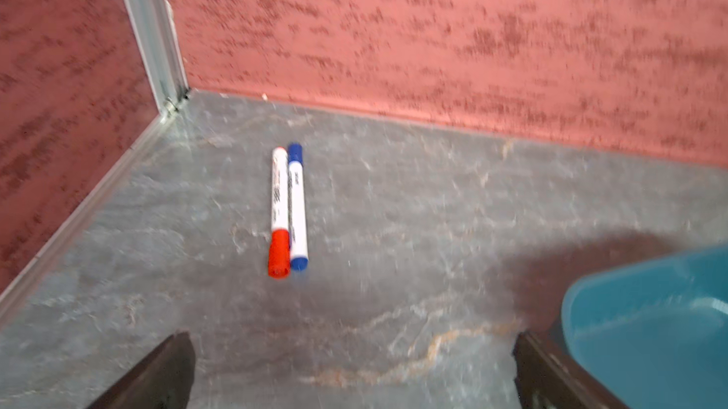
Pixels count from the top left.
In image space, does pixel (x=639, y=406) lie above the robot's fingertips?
no
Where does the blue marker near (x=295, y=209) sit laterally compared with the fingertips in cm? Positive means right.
-5.3
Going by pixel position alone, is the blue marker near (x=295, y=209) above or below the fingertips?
above
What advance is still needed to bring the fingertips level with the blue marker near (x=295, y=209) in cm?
19.7
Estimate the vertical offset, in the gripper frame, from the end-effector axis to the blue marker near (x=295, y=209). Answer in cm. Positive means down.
9.2
